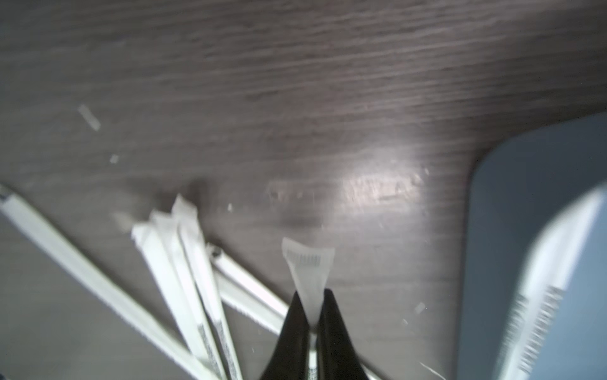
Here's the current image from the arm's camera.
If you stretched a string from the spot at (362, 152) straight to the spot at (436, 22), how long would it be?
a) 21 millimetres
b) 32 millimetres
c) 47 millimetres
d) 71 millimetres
c
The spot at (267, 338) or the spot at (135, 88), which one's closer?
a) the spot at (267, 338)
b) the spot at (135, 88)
b
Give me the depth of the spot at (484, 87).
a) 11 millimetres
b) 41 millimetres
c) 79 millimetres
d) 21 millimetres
c
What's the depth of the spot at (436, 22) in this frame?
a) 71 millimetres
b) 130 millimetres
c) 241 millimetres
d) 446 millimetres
a
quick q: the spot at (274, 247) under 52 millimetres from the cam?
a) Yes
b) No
b
